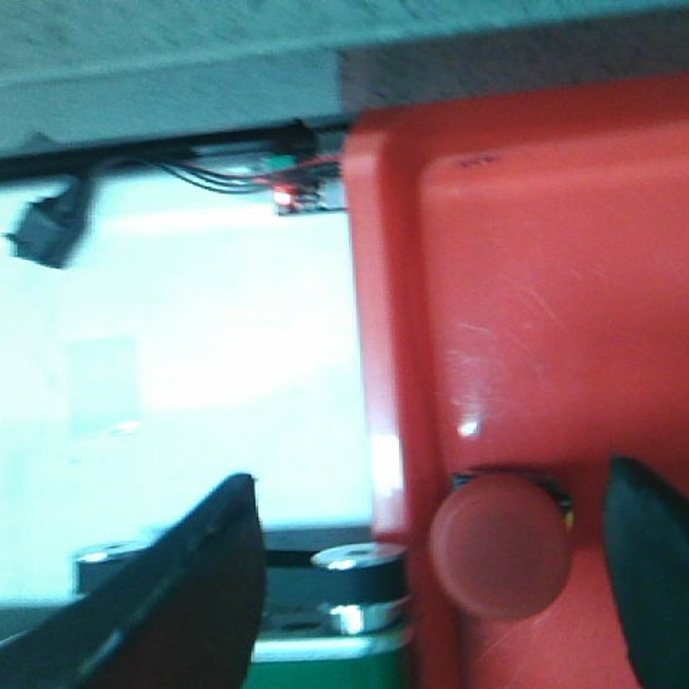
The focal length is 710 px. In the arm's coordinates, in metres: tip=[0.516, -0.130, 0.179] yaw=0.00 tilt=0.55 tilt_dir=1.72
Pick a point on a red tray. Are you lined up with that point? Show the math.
Red tray: pixel (639, 269)
Going straight down, the gripper lands at: (468, 498)
Error right in the image ~ 0.063 m
Error up in the image ~ 0.079 m
Image right, in the arm's axes = (cos(yaw), sin(yaw)) = (cos(0.00), sin(0.00)) = (1.000, 0.000)
Image up, in the arm's axes = (-sin(yaw), cos(yaw)) = (0.000, 1.000)
Move = error right * image right + error up * image up = 0.063 * (1.000, 0.000) + 0.079 * (0.000, 1.000) = (0.063, 0.079) m
New position = tip + move = (0.516, -0.130) + (0.063, 0.079) = (0.579, -0.051) m
Length of the move = sqrt(0.063**2 + 0.079**2) = 0.101 m
Lined up (within 0.02 m)? 0.101 >= 0.02, so no
